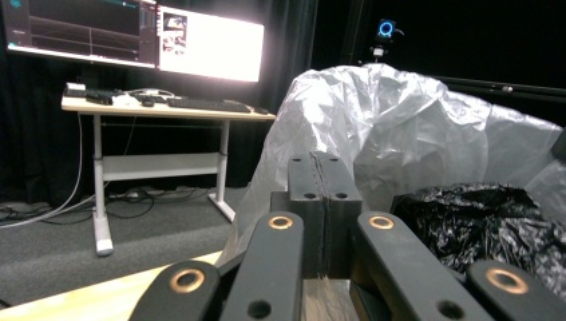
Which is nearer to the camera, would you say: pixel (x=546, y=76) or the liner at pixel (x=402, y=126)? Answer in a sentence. Of pixel (x=546, y=76) and the liner at pixel (x=402, y=126), the lower depth value goes to the liner at pixel (x=402, y=126).
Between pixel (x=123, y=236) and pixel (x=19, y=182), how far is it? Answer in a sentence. As the crow flies, pixel (x=19, y=182) to pixel (x=123, y=236) is 0.7 metres.
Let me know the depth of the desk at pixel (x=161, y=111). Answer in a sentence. Relative to the camera, the desk at pixel (x=161, y=111) sits at a depth of 1.3 metres.
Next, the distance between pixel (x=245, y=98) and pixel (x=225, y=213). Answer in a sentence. The distance of pixel (x=245, y=98) from pixel (x=225, y=213) is about 0.8 metres.
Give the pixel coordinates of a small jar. I don't see any small jar in this image.
